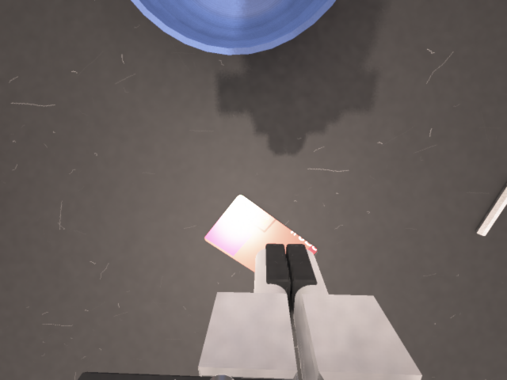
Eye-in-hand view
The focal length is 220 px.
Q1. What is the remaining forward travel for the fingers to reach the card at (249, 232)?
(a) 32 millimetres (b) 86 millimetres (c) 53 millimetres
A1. (b) 86 millimetres

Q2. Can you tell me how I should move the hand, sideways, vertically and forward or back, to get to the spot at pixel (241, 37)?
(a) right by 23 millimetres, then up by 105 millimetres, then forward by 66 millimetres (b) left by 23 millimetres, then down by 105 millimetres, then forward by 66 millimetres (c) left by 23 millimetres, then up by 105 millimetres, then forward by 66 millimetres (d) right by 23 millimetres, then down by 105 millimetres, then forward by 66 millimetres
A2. (c) left by 23 millimetres, then up by 105 millimetres, then forward by 66 millimetres

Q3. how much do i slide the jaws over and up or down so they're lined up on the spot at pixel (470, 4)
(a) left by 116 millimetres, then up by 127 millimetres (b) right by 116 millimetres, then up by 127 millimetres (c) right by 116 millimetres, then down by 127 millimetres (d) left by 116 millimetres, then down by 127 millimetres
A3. (b) right by 116 millimetres, then up by 127 millimetres

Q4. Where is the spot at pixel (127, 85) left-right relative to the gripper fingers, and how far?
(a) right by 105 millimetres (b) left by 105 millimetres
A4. (b) left by 105 millimetres

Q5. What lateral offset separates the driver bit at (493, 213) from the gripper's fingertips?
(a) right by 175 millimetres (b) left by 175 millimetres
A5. (a) right by 175 millimetres

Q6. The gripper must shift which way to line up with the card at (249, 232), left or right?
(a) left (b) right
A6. (a) left

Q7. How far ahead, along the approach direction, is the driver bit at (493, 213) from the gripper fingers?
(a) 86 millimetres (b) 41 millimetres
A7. (a) 86 millimetres

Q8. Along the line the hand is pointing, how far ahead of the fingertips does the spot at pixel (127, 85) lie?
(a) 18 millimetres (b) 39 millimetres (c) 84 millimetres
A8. (c) 84 millimetres

